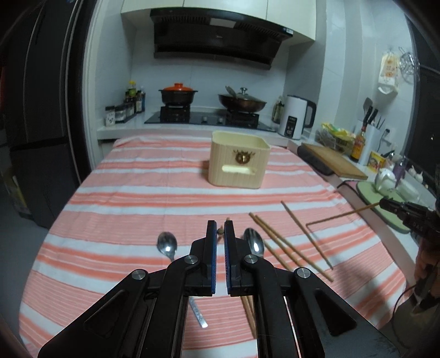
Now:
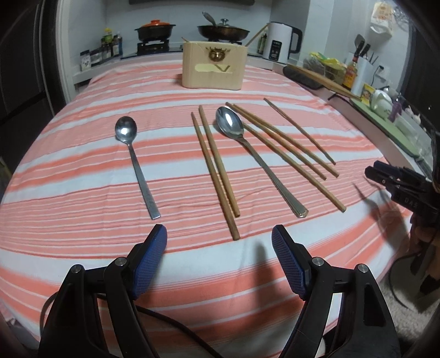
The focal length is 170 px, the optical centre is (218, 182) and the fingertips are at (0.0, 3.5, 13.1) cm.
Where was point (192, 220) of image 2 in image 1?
[229, 327]
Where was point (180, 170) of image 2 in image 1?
[218, 291]
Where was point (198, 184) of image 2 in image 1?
[231, 303]
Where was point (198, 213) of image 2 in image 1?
[232, 323]
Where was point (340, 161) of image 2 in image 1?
[338, 264]
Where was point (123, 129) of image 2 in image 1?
[167, 247]
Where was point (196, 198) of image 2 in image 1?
[230, 313]
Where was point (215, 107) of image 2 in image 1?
[241, 220]
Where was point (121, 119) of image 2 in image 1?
[163, 235]
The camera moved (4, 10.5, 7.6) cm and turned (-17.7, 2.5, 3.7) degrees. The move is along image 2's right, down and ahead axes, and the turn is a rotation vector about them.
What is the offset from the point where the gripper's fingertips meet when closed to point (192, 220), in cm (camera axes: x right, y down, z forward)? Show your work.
Same point in image 1: (229, 327)
Lens distortion: too large to triangulate
Estimated depth ≈ 14.8 cm
Right of the camera = (x − centre x) × depth / focal length = (192 − 218) × 14.8 / 170 = -2.3 cm
Down from the camera = (y − centre y) × depth / focal length = (220 − 182) × 14.8 / 170 = 3.3 cm
From the fingertips = (right, down, depth) − fingertips = (-2.3, 3.3, 14.8) − (0.0, 3.5, 13.1) = (-2.3, -0.2, 1.7) cm
Between the fingers? no
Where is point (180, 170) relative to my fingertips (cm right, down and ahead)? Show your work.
Same point in image 1: (218, 291)
Lens distortion: too large to triangulate
Estimated depth ≈ 18.8 cm
Right of the camera = (x − centre x) × depth / focal length = (180 − 218) × 18.8 / 170 = -4.2 cm
Down from the camera = (y − centre y) × depth / focal length = (170 − 182) × 18.8 / 170 = -1.3 cm
From the fingertips = (right, down, depth) − fingertips = (-4.2, -1.3, 18.8) − (0.0, 3.5, 13.1) = (-4.2, -4.8, 5.7) cm
Between the fingers? no
